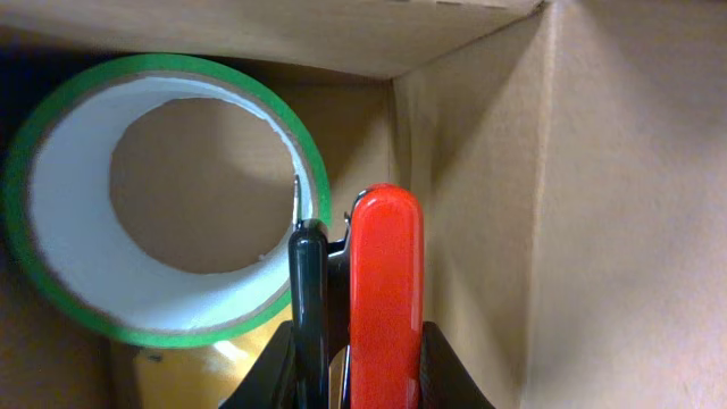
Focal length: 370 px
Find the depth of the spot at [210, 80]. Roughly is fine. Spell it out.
Eleven centimetres.
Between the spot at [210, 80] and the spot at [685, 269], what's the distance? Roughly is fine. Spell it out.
Fourteen centimetres.
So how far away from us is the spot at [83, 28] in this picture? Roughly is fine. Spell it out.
Eight centimetres.
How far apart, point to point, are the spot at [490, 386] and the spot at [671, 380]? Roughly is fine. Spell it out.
Five centimetres.
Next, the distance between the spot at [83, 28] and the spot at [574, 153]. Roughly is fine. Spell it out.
Eleven centimetres.
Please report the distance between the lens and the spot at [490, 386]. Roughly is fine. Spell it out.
Ten centimetres.
